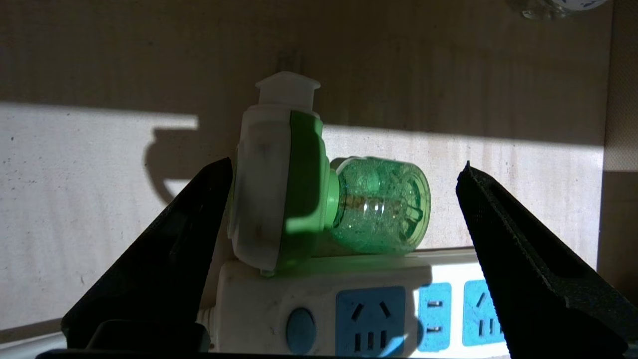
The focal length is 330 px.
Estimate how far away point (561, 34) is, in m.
0.206
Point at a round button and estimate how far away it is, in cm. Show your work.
Location: (300, 328)
Opposite edges: (285, 331), (316, 331)
Span in pixels = 316 - 285 = 31 px
True span ≈ 1.3 cm
Distance = focal length × true span / span in pixels = 330 × 1.3 / 31 = 13.8 cm
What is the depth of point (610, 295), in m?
0.069
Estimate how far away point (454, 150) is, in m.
0.188
